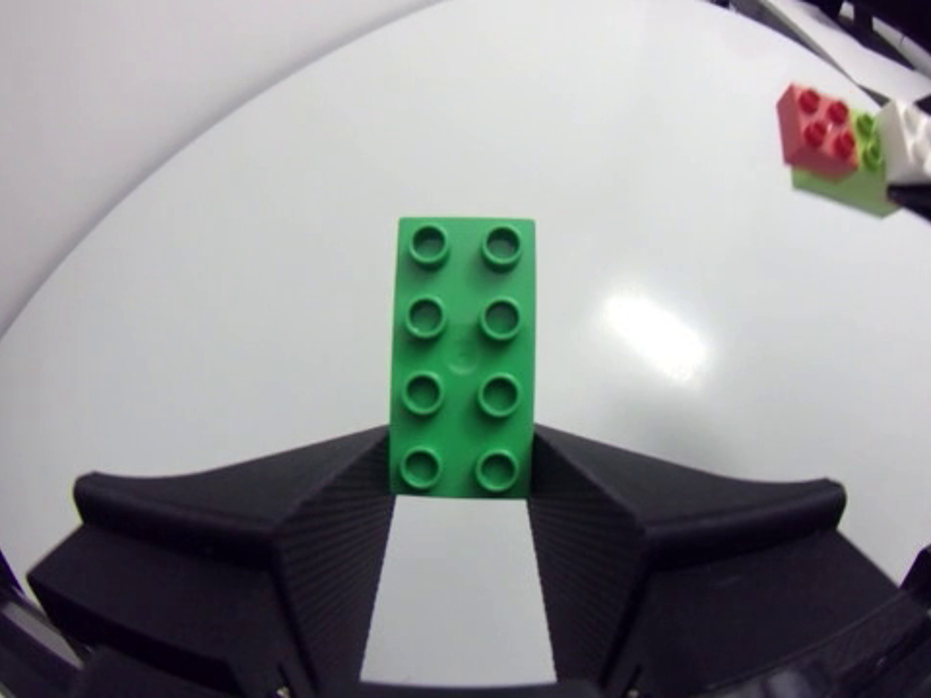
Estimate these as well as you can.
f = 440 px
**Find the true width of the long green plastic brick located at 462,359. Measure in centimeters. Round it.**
3

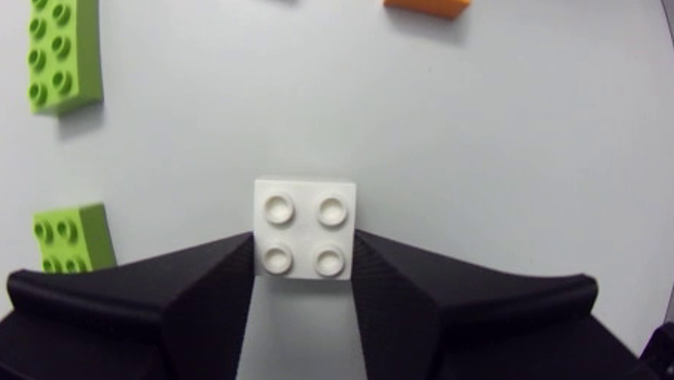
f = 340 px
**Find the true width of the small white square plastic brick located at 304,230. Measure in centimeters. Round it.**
3

